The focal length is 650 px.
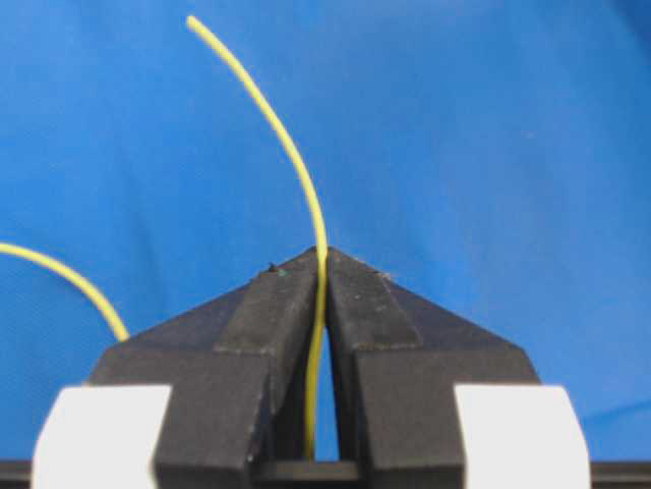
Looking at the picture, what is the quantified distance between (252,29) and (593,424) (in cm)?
19.3

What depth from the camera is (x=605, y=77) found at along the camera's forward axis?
10.37 inches

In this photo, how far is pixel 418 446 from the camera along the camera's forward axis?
0.211 feet

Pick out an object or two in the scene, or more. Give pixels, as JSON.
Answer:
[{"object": "solder", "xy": [296, 163]}]

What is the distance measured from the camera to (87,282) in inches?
8.82

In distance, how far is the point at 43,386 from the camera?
0.702ft

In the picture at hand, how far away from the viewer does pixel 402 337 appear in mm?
87

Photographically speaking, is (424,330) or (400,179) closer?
(424,330)

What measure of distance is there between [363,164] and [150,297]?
0.300 ft

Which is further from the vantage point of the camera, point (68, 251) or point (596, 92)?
point (596, 92)

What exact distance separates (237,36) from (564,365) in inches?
6.82

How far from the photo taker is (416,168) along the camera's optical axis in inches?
9.63

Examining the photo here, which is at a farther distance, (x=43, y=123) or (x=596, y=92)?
(x=596, y=92)

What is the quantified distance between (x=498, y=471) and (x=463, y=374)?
13 mm

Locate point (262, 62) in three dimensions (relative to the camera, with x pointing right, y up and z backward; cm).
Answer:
(-2.0, 6.8, -24.7)

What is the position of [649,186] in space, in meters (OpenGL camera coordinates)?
(0.133, 0.021, -0.255)

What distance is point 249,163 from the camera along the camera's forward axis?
0.785ft

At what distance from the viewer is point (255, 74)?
0.807 ft
